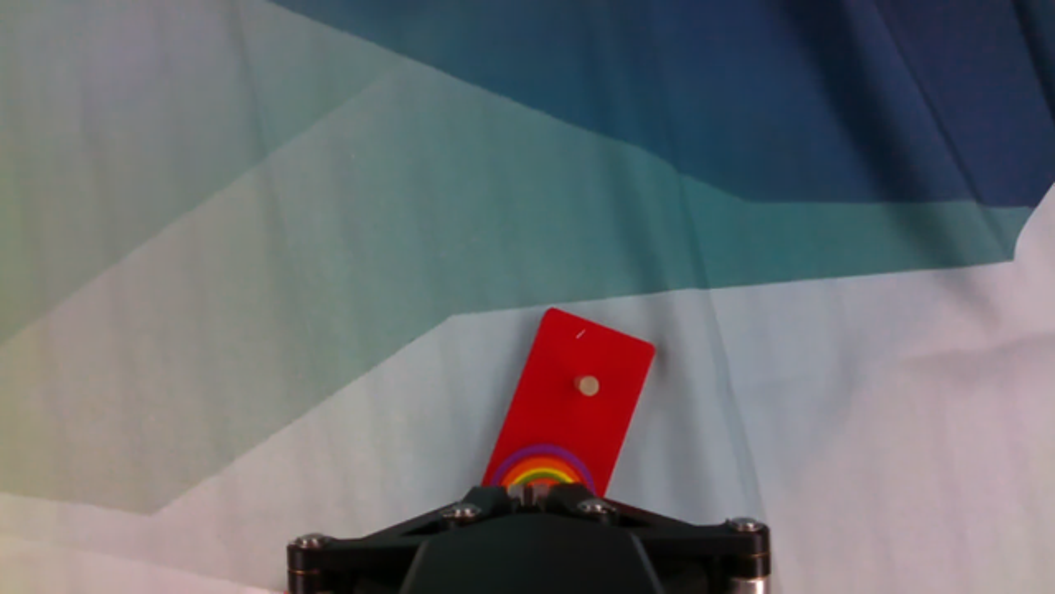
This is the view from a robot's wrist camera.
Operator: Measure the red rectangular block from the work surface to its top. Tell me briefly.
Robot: It stands 7.2 centimetres high.
